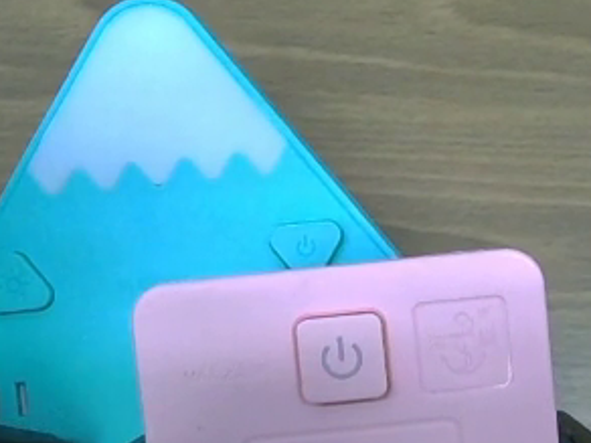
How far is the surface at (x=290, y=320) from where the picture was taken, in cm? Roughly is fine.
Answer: Maybe 11 cm.
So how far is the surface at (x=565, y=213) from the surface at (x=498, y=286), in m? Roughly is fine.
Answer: 0.11 m or so.
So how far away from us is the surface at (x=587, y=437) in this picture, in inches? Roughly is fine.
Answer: About 5 in.
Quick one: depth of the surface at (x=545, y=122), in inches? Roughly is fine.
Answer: The camera is 9 in from the surface at (x=545, y=122).
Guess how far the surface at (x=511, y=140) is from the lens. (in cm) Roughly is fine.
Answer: The camera is 22 cm from the surface at (x=511, y=140).
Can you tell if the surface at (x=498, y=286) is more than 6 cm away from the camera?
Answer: Yep
